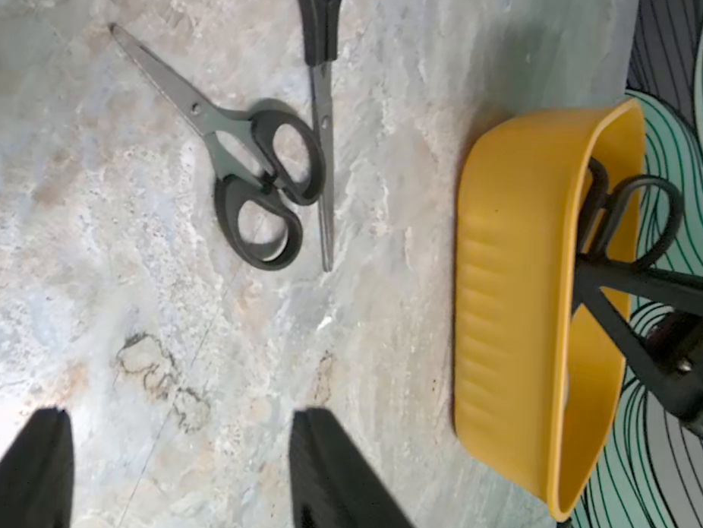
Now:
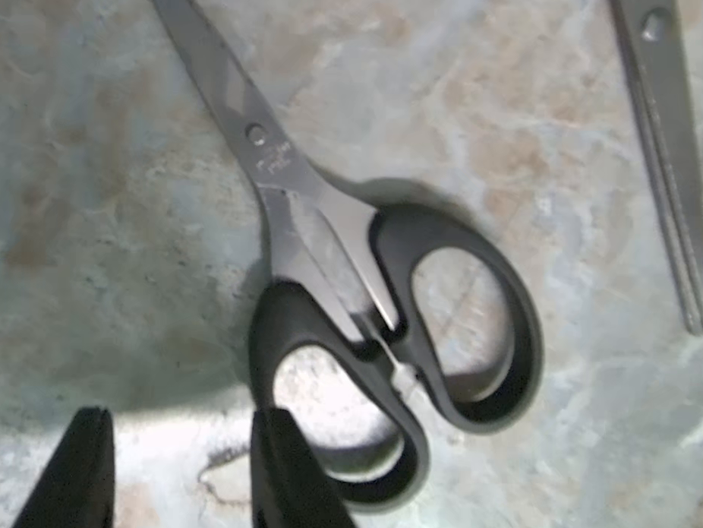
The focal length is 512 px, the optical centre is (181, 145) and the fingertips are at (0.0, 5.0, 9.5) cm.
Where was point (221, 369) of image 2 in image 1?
[140, 281]
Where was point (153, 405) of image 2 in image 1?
[101, 304]
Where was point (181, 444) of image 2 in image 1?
[111, 332]
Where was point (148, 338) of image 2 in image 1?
[106, 259]
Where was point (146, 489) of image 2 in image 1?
[87, 364]
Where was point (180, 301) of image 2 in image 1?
[127, 236]
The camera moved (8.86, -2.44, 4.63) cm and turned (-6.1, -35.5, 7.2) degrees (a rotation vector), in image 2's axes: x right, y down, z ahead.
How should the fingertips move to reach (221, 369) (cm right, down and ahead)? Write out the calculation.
In image 1: (140, 281)
Lens distortion: small
Corrected for the turn = (140, 281) rotated by (6.1, 35.5, -7.2) degrees = (502, 223)
Disparity in x = 502 − 221 = 281 px
Pixels from centre = 502 − 181 = 321 px
Depth = (focal length × move right − pixels from centre × move ahead) ÷ disparity = (512 × 8.86 − 321 × 4.63) ÷ 281 = (4536.32 − 1486.23) ÷ 281 = 3050.09 ÷ 281 = 10.9 cm
Right of the camera ≈ 0.8 cm
Down from the camera ≈ 4.5 cm
Offset = (right, down, depth) − fingertips = (0.8, 4.5, 10.9) − (0.0, 5.0, 9.5) = (0.8, -0.5, 1.4) cm
Would the fingertips close on that exact spot? maybe
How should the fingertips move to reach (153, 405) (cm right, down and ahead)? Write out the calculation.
In image 1: (101, 304)
Lens distortion: small
Corrected for the turn = (101, 304) rotated by (6.1, 35.5, -7.2) degrees = (455, 247)
Disparity in x = 455 − 153 = 302 px
Pixels from centre = 455 − 181 = 274 px
Depth = (focal length × move right − pixels from centre × move ahead) ÷ disparity = (512 × 8.86 − 274 × 4.63) ÷ 302 = (4536.32 − 1268.62) ÷ 302 = 3267.7 ÷ 302 = 10.8 cm
Right of the camera ≈ -0.6 cm
Down from the camera ≈ 5.1 cm
Offset = (right, down, depth) − fingertips = (-0.6, 5.1, 10.8) − (0.0, 5.0, 9.5) = (-0.6, 0.1, 1.3) cm
Would the fingertips close on that exact spot? maybe
